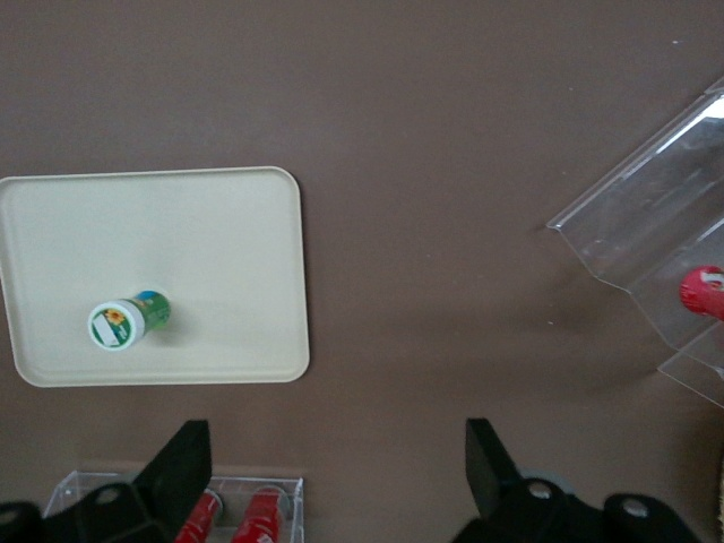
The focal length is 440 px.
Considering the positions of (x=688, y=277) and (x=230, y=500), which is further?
(x=230, y=500)

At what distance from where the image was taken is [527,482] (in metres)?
0.098

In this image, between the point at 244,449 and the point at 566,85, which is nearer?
the point at 566,85

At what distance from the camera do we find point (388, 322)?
54.7cm

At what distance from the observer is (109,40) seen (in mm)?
504

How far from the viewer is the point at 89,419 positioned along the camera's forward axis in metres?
0.577

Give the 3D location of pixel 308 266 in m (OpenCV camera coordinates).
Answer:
(-0.073, -0.007, 0.539)

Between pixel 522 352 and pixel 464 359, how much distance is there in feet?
0.239

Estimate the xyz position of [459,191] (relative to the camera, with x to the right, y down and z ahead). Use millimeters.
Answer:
(110, -96, 520)

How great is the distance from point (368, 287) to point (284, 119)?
225mm

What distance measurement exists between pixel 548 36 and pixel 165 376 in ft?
2.039

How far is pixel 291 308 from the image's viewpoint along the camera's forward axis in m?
0.545

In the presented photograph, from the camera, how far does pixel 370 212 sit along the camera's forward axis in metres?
0.527

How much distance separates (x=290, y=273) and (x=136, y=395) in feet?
0.873

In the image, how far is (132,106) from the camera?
51.4 centimetres

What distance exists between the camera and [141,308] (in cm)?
49.5

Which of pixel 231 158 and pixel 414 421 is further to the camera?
pixel 414 421
